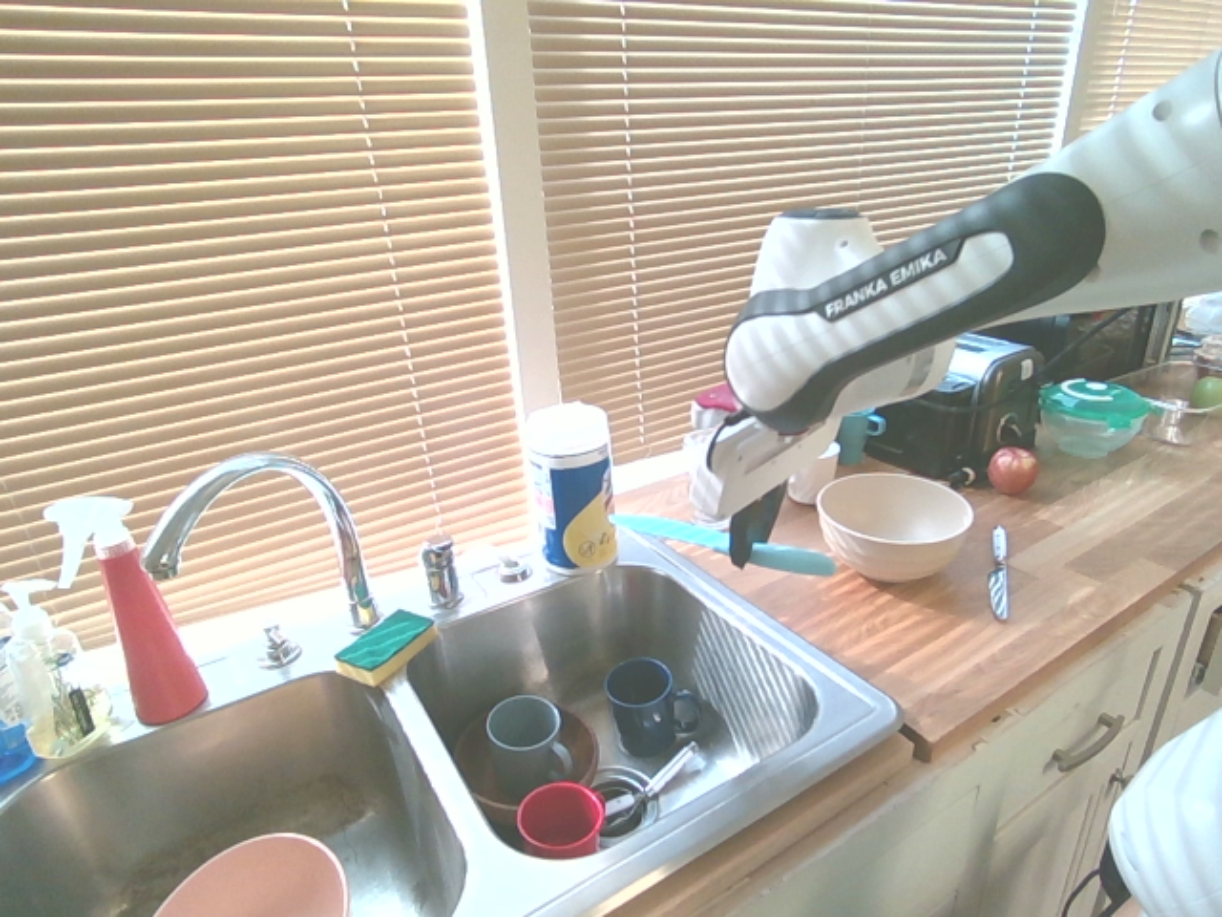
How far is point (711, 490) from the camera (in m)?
0.645
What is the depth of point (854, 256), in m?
0.563
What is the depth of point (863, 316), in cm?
44.8
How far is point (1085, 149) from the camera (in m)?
0.370
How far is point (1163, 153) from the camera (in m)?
0.346
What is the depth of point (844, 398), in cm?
50.1
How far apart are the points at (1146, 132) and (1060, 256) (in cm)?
6.4
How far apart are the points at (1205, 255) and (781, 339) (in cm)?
21.8
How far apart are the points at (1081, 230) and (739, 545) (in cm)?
45.3
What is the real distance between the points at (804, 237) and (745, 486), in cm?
21.7
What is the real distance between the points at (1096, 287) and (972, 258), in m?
0.059
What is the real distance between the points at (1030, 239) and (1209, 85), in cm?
9.1
